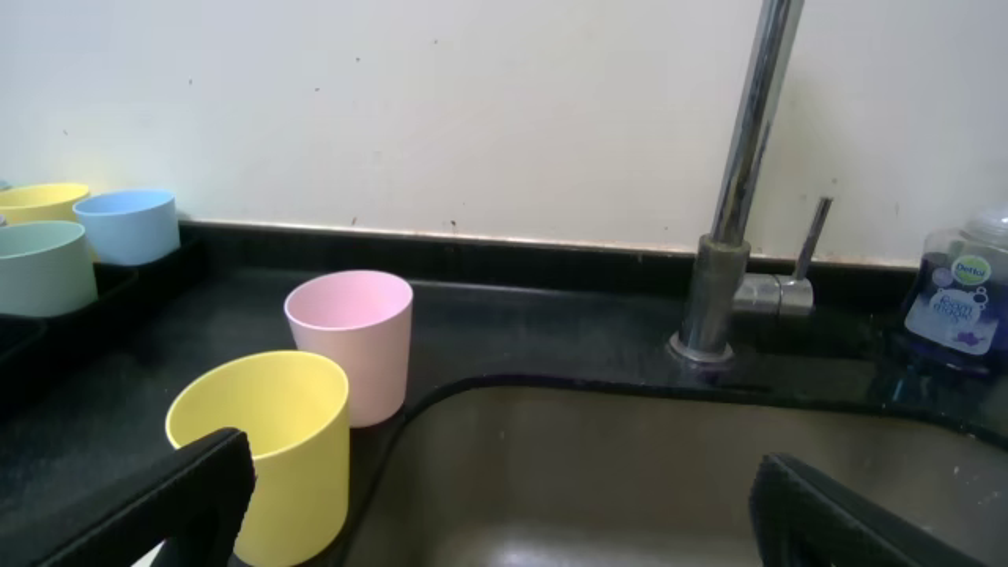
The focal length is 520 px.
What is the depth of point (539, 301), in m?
0.48
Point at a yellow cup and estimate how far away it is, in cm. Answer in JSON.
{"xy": [271, 394], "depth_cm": 26.6}
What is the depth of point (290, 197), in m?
0.50
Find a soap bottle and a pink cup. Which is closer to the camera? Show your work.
Soap bottle: pixel (956, 300), depth ≈ 39.0 cm
Pink cup: pixel (348, 307), depth ≈ 34.2 cm
Comparison: 34.2 < 39.0
Closer: pink cup
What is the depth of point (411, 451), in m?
0.32
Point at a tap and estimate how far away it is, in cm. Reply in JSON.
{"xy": [730, 290], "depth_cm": 37.2}
